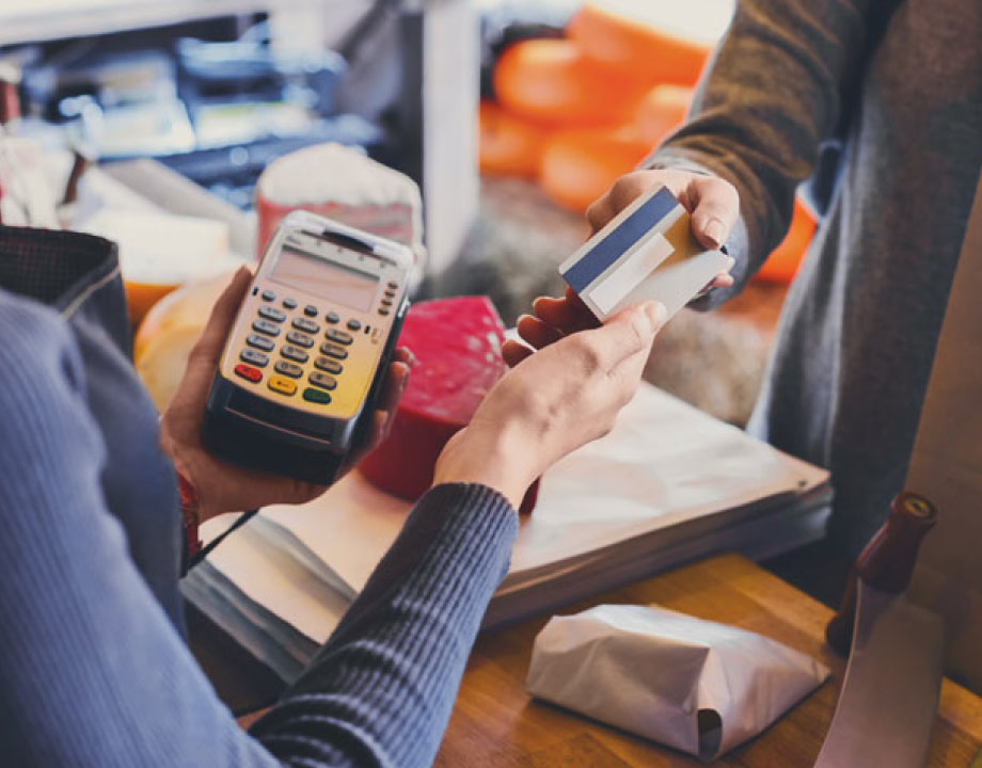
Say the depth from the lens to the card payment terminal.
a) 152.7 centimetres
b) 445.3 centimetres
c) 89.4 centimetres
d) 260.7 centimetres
c
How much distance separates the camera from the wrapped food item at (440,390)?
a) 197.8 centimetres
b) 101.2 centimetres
b
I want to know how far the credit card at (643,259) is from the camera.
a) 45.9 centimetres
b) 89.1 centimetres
b
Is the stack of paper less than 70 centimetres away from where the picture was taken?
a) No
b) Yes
a
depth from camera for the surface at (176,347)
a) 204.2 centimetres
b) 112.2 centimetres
b
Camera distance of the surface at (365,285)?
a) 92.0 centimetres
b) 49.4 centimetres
a
